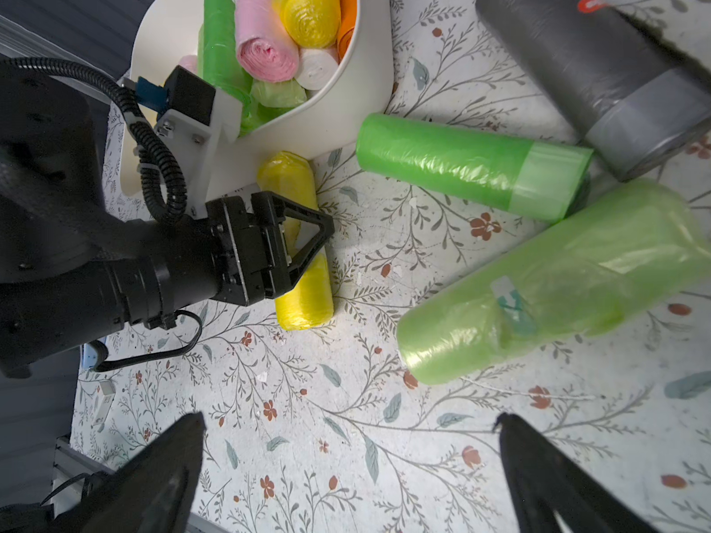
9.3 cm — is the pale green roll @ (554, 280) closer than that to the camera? No.
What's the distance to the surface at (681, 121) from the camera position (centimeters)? 13.4 cm.
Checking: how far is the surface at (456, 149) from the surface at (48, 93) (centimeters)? 19.6 cm.
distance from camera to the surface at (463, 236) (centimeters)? 21.7 cm.
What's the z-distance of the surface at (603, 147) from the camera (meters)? 0.156 m.
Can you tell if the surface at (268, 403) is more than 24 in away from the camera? No.
